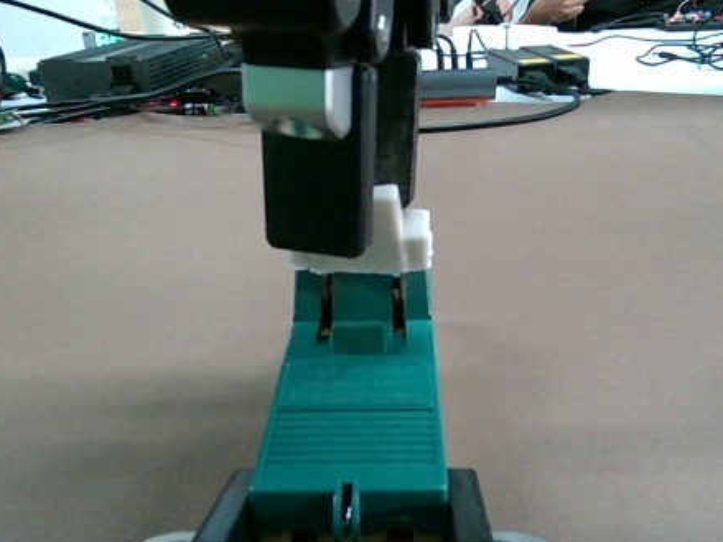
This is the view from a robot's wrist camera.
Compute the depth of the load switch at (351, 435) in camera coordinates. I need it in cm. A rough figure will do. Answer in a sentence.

It's about 15 cm away.

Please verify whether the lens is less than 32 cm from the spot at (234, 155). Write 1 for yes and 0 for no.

0

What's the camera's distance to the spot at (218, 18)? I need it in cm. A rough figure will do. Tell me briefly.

About 13 cm from the camera.

